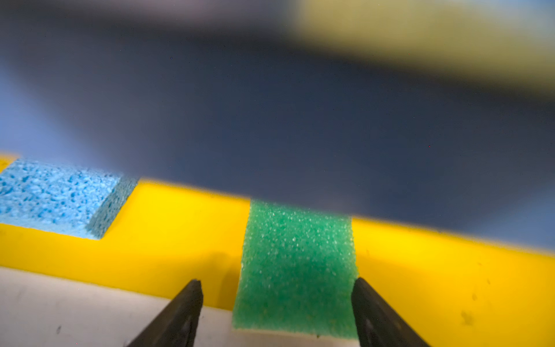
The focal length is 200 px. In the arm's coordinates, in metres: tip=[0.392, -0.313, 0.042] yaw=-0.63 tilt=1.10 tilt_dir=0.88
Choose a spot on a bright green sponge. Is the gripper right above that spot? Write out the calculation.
Bright green sponge: pixel (297, 271)
Going straight down, the gripper lands at: (273, 283)
Offset right in the picture ≈ 0.013 m
Offset up in the picture ≈ 0.006 m
Picture right, in the arm's axes = (cos(yaw), sin(yaw)) = (cos(-0.63), sin(-0.63)) = (0.808, -0.589)
Picture up, in the arm's axes = (-sin(yaw), cos(yaw)) = (0.589, 0.808)
Move = offset right * picture right + offset up * picture up = 0.013 * (0.808, -0.589) + 0.006 * (0.589, 0.808) = (0.014, -0.003) m
Target = tip + move = (0.392, -0.313) + (0.014, -0.003) = (0.406, -0.316) m
Length of the move = sqrt(0.014^2 + (-0.003)^2) = 0.014 m
Lined up (within 0.02 m)? 0.014 < 0.02, so yes
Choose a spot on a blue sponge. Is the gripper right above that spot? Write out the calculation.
Blue sponge: pixel (54, 198)
Going straight down, the gripper lands at: (273, 283)
Offset right in the picture ≈ -0.135 m
Offset up in the picture ≈ 0.045 m
Picture right, in the arm's axes = (cos(yaw), sin(yaw)) = (cos(-0.63), sin(-0.63)) = (0.808, -0.589)
Picture up, in the arm's axes = (-sin(yaw), cos(yaw)) = (0.589, 0.808)
Move = offset right * picture right + offset up * picture up = -0.135 * (0.808, -0.589) + 0.045 * (0.589, 0.808) = (-0.083, 0.116) m
Target = tip + move = (0.392, -0.313) + (-0.083, 0.116) = (0.309, -0.197) m
Length of the move = sqrt((-0.083)^2 + 0.116^2) = 0.143 m
Lined up (within 0.02 m)? 0.143 >= 0.02, so no
